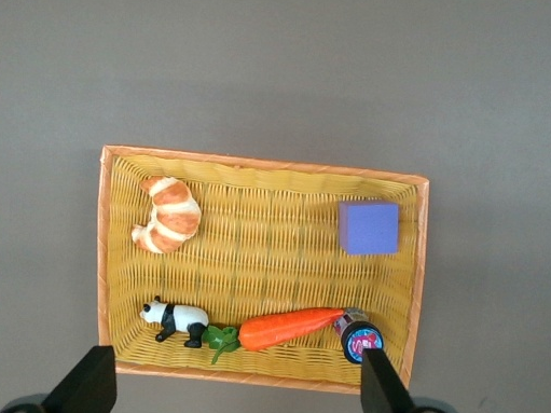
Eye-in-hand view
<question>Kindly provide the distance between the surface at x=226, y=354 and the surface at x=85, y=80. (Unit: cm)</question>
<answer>40.6 cm.</answer>
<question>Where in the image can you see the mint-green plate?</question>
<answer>Mint-green plate not found.</answer>
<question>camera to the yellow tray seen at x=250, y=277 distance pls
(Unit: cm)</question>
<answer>56.9 cm.</answer>
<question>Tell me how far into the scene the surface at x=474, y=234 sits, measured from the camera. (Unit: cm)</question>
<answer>58.0 cm.</answer>
